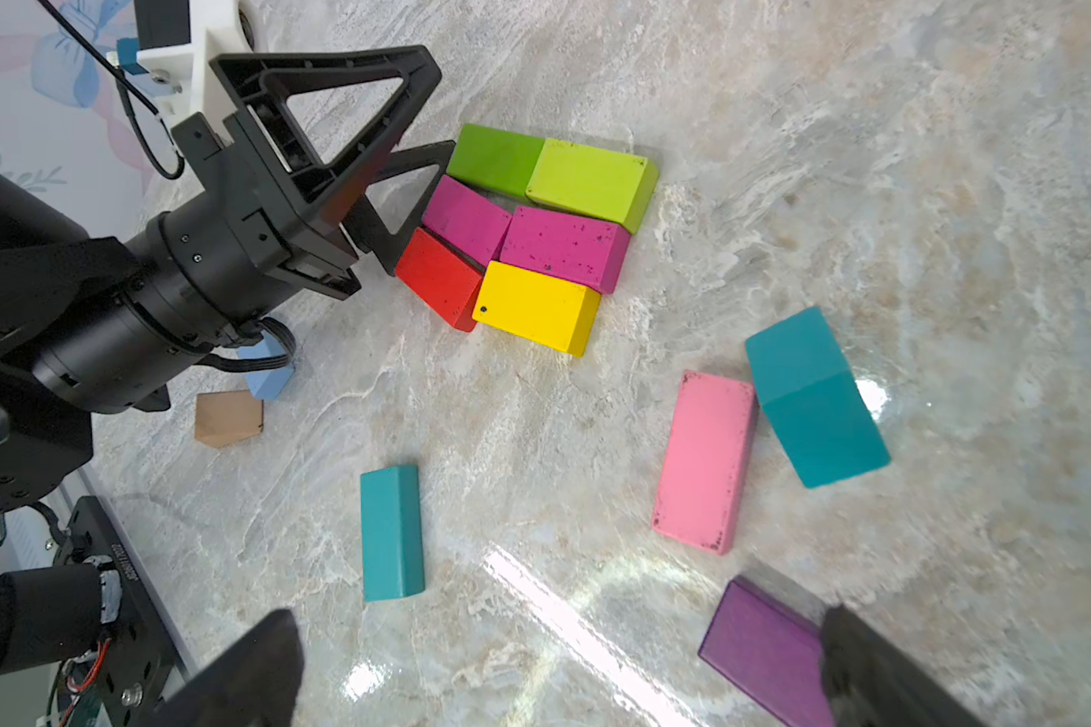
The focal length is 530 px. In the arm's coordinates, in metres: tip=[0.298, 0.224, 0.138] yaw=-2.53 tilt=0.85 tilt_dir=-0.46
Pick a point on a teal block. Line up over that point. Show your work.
Teal block: pixel (389, 487)
Spot straight below the gripper: (729, 558)
Offset right in the picture ≈ -0.169 m
Offset up in the picture ≈ 0.022 m
Picture right, in the arm's axes = (cos(yaw), sin(yaw)) = (cos(-2.53), sin(-2.53)) = (-0.819, -0.574)
Picture up, in the arm's axes = (-sin(yaw), cos(yaw)) = (0.574, -0.819)
Move = offset right · picture right + offset up · picture up = -0.169 · (-0.819, -0.574) + 0.022 · (0.574, -0.819) = (0.151, 0.079) m
New position = tip + move = (0.298, 0.224) + (0.151, 0.079) = (0.449, 0.303) m
Length of the move = √(0.151² + 0.079²) = 0.170 m
Lined up before moving (within 0.02 m)? 0.170 ≥ 0.02, so no
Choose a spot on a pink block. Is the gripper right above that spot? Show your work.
Pink block: pixel (714, 405)
Spot straight below the gripper: (729, 558)
Offset right in the picture ≈ 0.001 m
Offset up in the picture ≈ 0.052 m
Picture right, in the arm's axes = (cos(yaw), sin(yaw)) = (cos(-2.53), sin(-2.53)) = (-0.819, -0.574)
Picture up, in the arm's axes = (-sin(yaw), cos(yaw)) = (0.574, -0.819)
Move = offset right · picture right + offset up · picture up = 0.001 · (-0.819, -0.574) + 0.052 · (0.574, -0.819) = (0.029, -0.043) m
New position = tip + move = (0.298, 0.224) + (0.029, -0.043) = (0.327, 0.181) m
Length of the move = √(0.029² + (-0.043)²) = 0.052 m
Lined up (within 0.02 m)? 0.052 ≥ 0.02, so no
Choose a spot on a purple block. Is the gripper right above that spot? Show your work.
Purple block: pixel (467, 222)
Spot straight below the gripper: (729, 558)
Offset right in the picture ≈ -0.124 m
Offset up in the picture ≈ 0.151 m
Picture right, in the arm's axes = (cos(yaw), sin(yaw)) = (cos(-2.53), sin(-2.53)) = (-0.819, -0.574)
Picture up, in the arm's axes = (-sin(yaw), cos(yaw)) = (0.574, -0.819)
Move = offset right · picture right + offset up · picture up = -0.124 · (-0.819, -0.574) + 0.151 · (0.574, -0.819) = (0.188, -0.052) m
New position = tip + move = (0.298, 0.224) + (0.188, -0.052) = (0.486, 0.172) m
Length of the move = √(0.188² + (-0.052)²) = 0.195 m
Lined up (within 0.02 m)? 0.195 ≥ 0.02, so no
